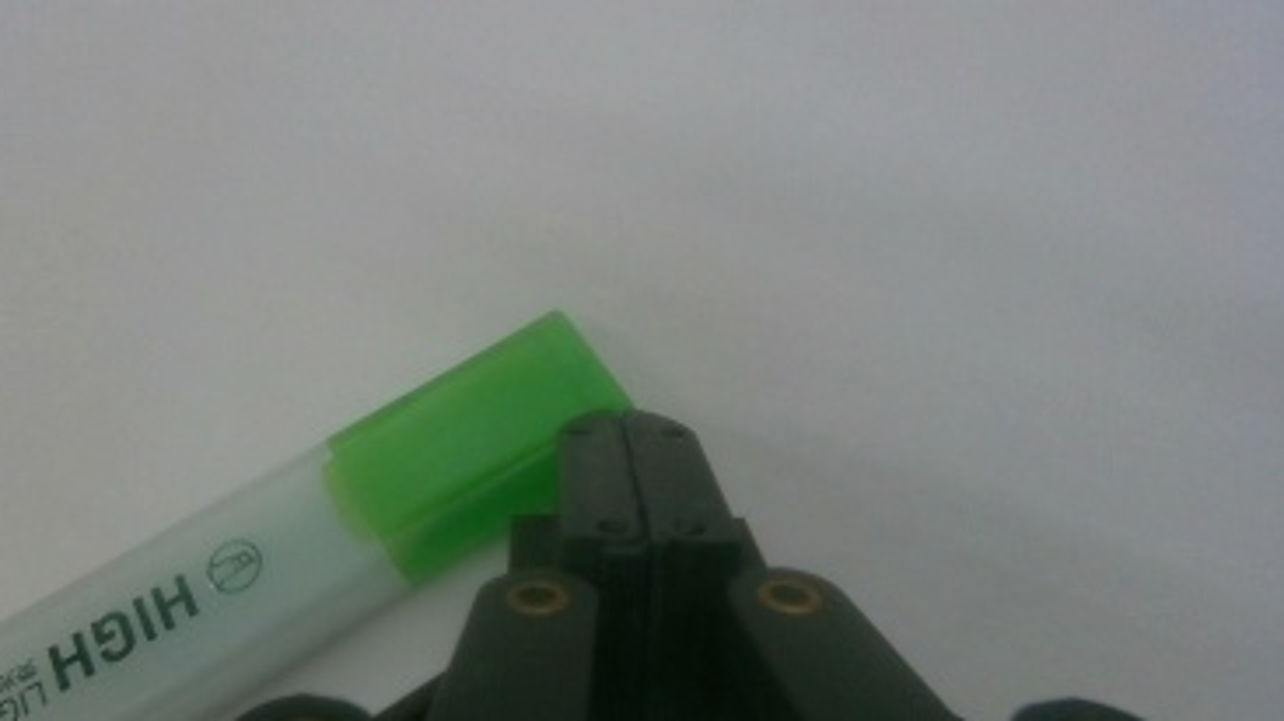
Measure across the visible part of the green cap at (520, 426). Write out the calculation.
True size ≈ 4.2 cm
Opposite edges: (355, 520), (611, 375)
Size in the image = √((611 − 355)² + (520 − 375)²) = 294 px
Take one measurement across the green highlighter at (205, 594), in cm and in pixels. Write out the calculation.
True size ≈ 2.7 cm
Opposite edges: (168, 529), (256, 684)
Size in the image = √((256 − 168)² + (684 − 529)²) = 178 px
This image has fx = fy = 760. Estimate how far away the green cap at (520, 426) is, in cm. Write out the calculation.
Depth = focal length × true size / size in the image = 760 × 4.2 / 294 = 10.9 cm
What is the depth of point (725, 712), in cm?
7.1
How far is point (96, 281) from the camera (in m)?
0.137
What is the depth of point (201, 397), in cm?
12.7
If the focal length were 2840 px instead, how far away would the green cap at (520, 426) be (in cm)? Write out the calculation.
Depth = focal length × true size / size in the image = 2840 × 4.2 / 294 = 40.6 cm
